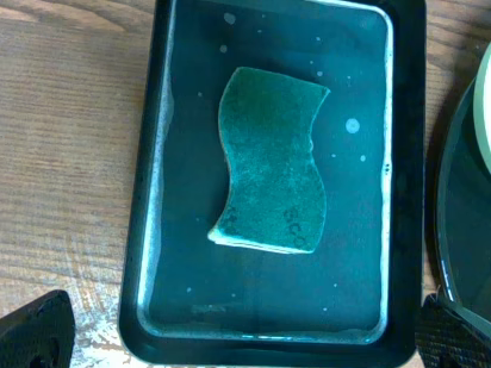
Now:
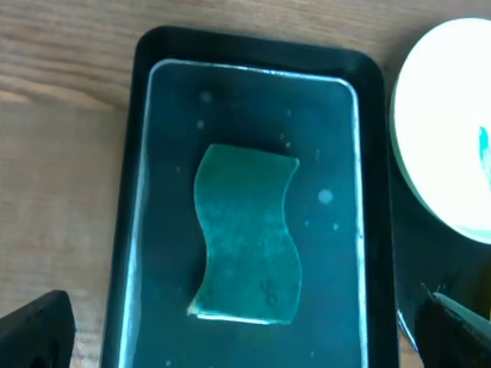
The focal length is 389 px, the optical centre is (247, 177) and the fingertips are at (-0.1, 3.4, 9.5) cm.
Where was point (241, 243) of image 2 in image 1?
[266, 171]
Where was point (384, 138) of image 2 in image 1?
[420, 70]
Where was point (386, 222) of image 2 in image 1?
[416, 155]
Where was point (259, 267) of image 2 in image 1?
[283, 196]
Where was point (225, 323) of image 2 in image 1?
[247, 250]
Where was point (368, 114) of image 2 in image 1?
[404, 47]
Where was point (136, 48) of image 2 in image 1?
out of view
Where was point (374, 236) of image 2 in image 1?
[402, 169]
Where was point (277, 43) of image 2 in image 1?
out of view
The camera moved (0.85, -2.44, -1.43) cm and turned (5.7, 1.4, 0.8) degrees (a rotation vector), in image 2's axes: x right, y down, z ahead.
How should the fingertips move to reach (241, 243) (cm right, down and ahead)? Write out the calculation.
In image 1: (266, 171)
Lens distortion: small
Without the rotation = (266, 171) rotated by (-5.7, -1.4, -0.8) degrees = (257, 210)
Disparity in y = 210 - 243 = -33 px
Pixels from centre = 210 - 177 = 33 px
Depth = (focal length * move down - pixels from centre * move ahead) / disparity = (389 * (-2.44) - 33 * (-1.43)) / (-33) = (-949.16 - (-47.19)) / (-33) = -901.97 / (-33) = 27.3 cm
Right of the camera = (x - centre x) * depth / focal length = (241 - 247) * 27.3 / 389 = -0.4 cm
Down from the camera = (y - centre y) * depth / focal length = (243 - 177) * 27.3 / 389 = 4.6 cm
From the fingertips = (right, down, depth) - fingertips = (-0.4, 4.6, 27.3) - (-0.1, 3.4, 9.5) = (-0.3, 1.2, 17.8) cm
Between the fingers? no
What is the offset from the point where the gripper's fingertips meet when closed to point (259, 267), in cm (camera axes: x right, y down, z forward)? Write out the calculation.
In image 1: (283, 196)
Lens distortion: small
Without the rotation = (283, 196) rotated by (-5.7, -1.4, -0.8) degrees = (274, 235)
Disparity in y = 235 - 267 = -32 px
Pixels from centre = 235 - 177 = 58 px
Depth = (focal length * move down - pixels from centre * move ahead) / disparity = (389 * (-2.44) - 58 * (-1.43)) / (-32) = (-949.16 - (-82.94)) / (-32) = -866.22 / (-32) = 27.1 cm
Right of the camera = (x - centre x) * depth / focal length = (259 - 247) * 27.1 / 389 = 0.8 cm
Down from the camera = (y - centre y) * depth / focal length = (267 - 177) * 27.1 / 389 = 6.3 cm
From the fingertips = (right, down, depth) - fingertips = (0.8, 6.3, 27.1) - (-0.1, 3.4, 9.5) = (0.9, 2.9, 17.6) cm
Between the fingers? no
